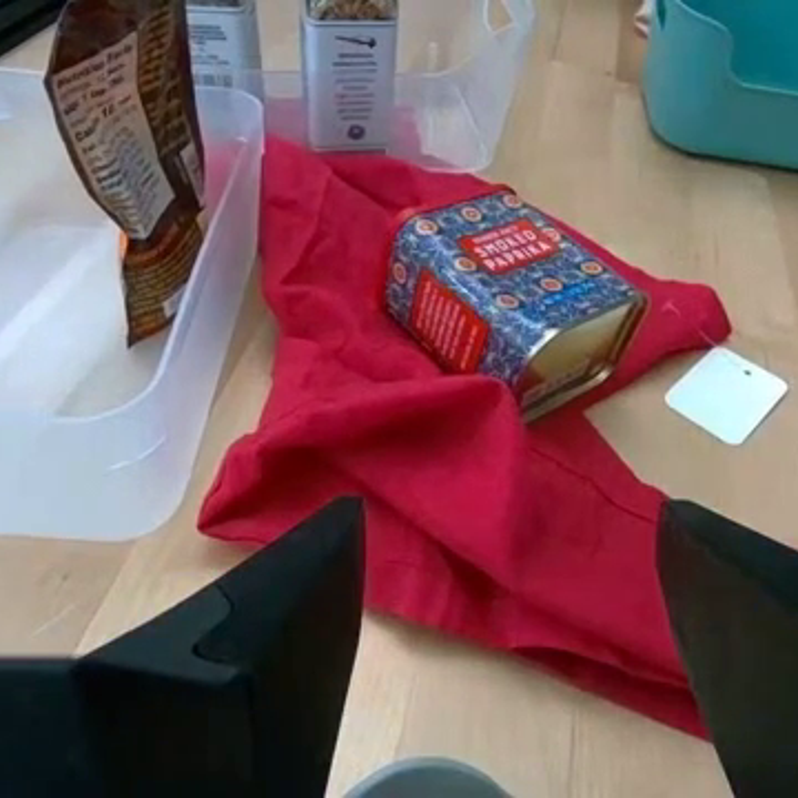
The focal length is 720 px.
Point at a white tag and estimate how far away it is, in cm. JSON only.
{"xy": [725, 393], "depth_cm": 29.8}
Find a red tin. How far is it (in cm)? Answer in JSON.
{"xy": [513, 295], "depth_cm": 24.7}
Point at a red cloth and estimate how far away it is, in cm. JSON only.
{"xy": [422, 466], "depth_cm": 21.7}
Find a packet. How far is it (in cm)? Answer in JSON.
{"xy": [129, 154], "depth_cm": 24.4}
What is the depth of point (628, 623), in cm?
20.0
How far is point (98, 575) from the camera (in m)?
0.22
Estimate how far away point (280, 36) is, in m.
0.50
